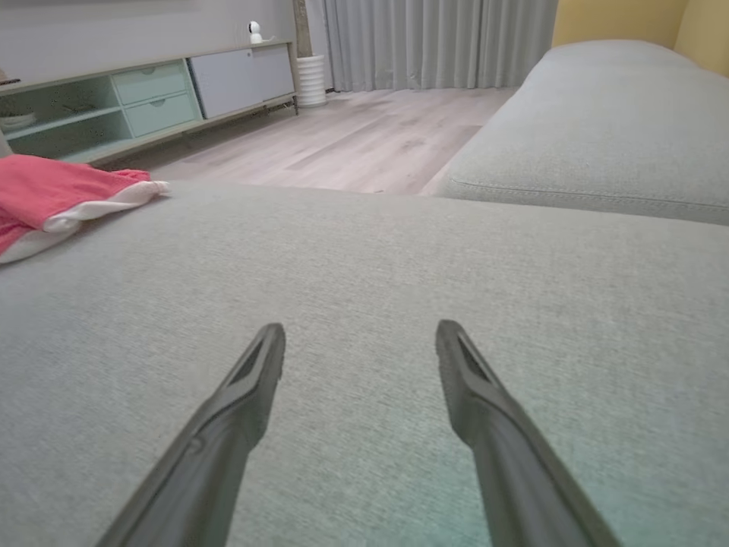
I'm checking: pixel (502,95) further than 2 m from the camera? (yes/no)
Answer:
yes
Pixel (724,60) — depth?
Answer:
1.177 m from the camera.
Estimate how far from the lens pixel (395,22) is.
Answer:
3.380 m from the camera.
Which is closer to the camera if you compare pixel (354,390) and pixel (612,150)?
Answer:
pixel (354,390)
Which one is less deep in the scene, pixel (334,282) or pixel (137,475)?
Answer:
Looks like pixel (137,475).
how far is it pixel (724,60) to pixel (354,390)
Answer:
I'd say 1.677 m.
How distant is pixel (612,150) from pixel (137,475)?
Answer:
Looks like 0.595 m.
